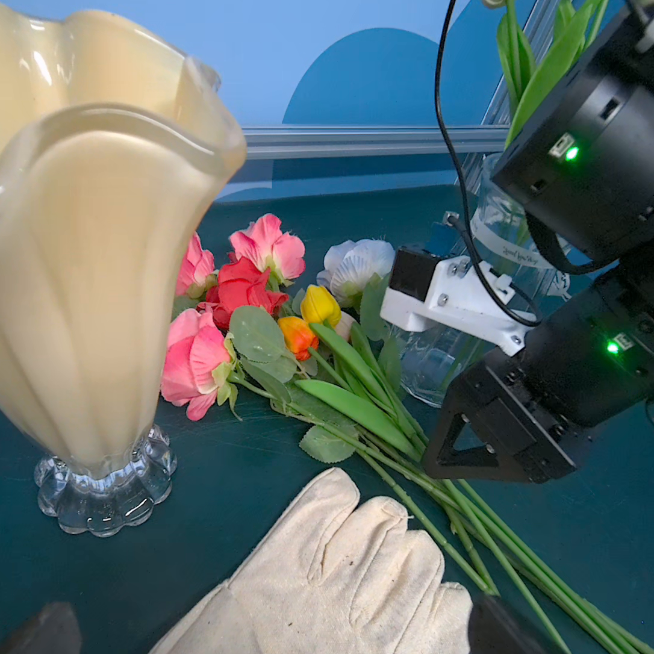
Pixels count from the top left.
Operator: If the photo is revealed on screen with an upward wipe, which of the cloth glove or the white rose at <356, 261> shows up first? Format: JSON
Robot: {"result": "the cloth glove"}
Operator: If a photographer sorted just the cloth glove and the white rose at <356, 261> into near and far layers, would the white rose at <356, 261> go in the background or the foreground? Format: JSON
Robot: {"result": "the background"}
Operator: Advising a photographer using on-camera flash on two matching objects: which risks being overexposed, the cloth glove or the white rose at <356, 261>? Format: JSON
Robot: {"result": "the cloth glove"}
